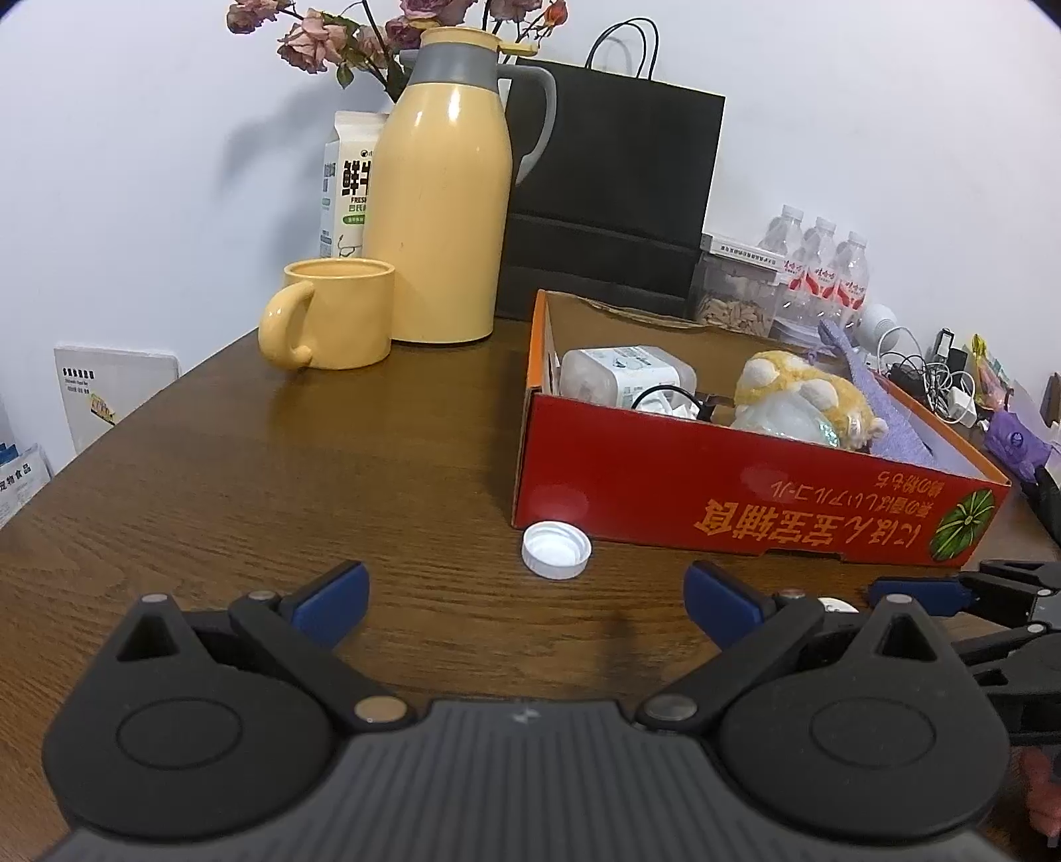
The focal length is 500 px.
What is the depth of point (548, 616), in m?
0.188
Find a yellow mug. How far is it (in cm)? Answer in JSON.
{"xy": [338, 315], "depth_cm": 35.2}
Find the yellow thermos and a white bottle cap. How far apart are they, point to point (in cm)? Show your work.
Yellow thermos: at (441, 199), depth ≈ 39.0 cm
White bottle cap: at (556, 551), depth ≈ 20.8 cm
Difference across the image ≈ 27.2 cm
Depth difference = 39.0 - 20.8 = 18.2 cm
Straight-line distance = √(difference across the image² + depth difference²) = √(27.2² + 18.2²) = 32.7 cm
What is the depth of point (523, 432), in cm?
20.8
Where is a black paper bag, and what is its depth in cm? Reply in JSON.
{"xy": [610, 193], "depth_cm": 51.8}
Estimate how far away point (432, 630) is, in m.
0.174
